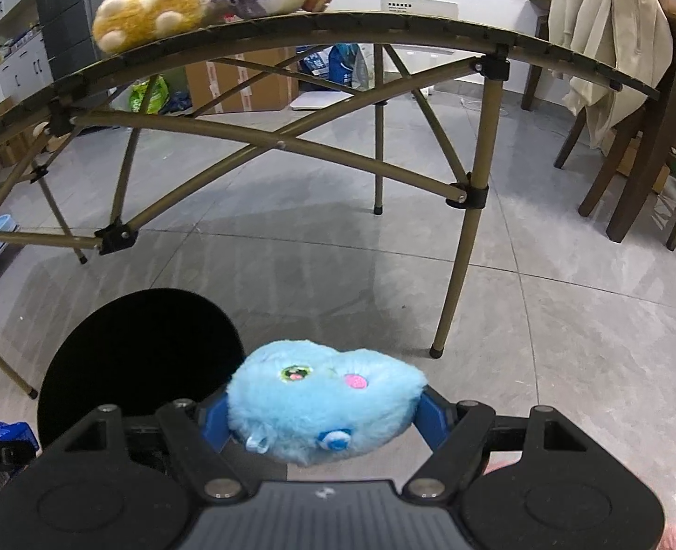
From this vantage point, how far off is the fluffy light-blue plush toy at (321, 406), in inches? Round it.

4 inches.

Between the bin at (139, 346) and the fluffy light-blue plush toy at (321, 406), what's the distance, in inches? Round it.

13 inches.

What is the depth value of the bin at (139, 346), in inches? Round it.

13 inches.

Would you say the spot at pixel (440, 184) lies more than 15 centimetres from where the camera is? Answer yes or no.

Yes.

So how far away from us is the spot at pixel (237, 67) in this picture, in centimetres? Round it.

140 centimetres.

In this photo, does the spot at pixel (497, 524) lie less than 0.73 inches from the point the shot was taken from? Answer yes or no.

No.

